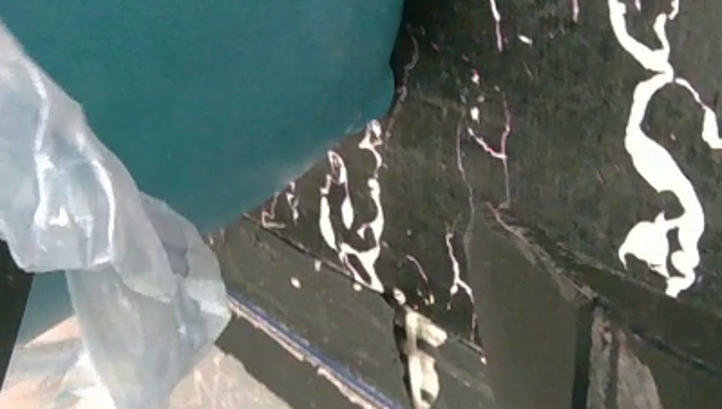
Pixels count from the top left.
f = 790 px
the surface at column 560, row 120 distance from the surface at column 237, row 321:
0.279 m
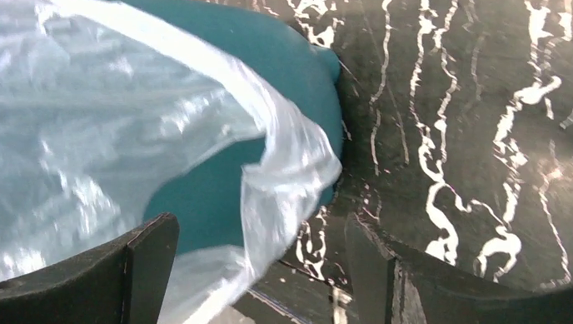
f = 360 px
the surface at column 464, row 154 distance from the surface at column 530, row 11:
0.092 m
